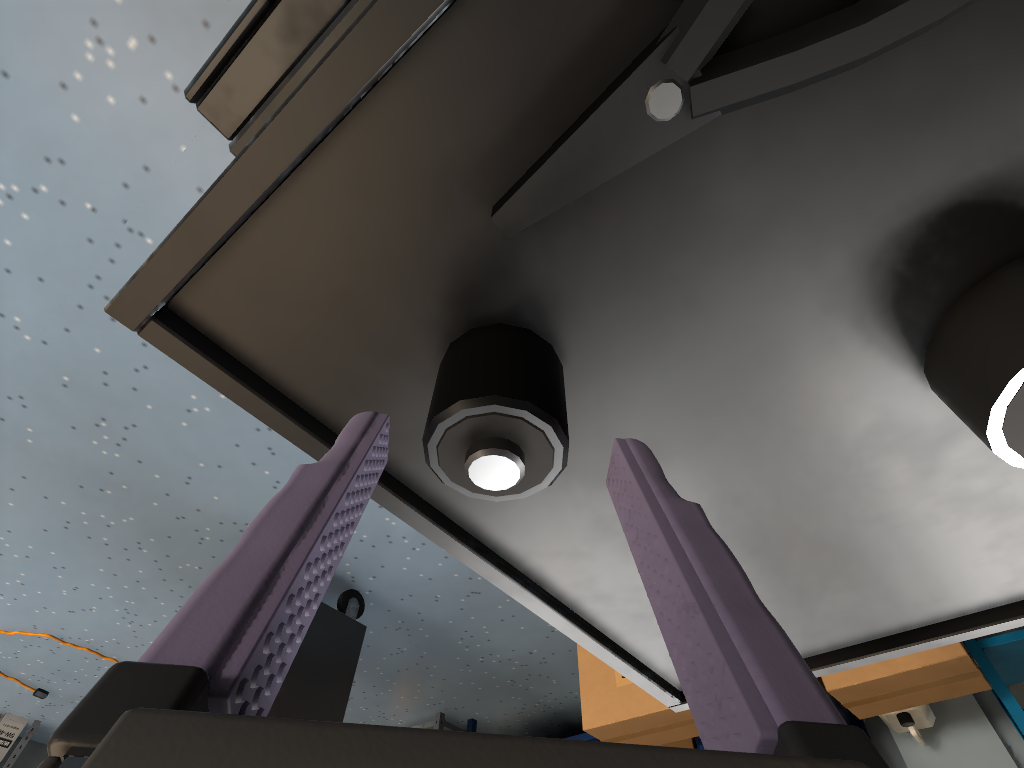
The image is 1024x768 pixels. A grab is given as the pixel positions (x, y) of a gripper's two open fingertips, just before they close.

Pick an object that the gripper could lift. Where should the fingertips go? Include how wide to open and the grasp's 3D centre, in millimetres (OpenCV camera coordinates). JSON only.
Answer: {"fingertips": [[401, 400], [592, 415]], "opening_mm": 68, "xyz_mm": [-5, 8, 184]}

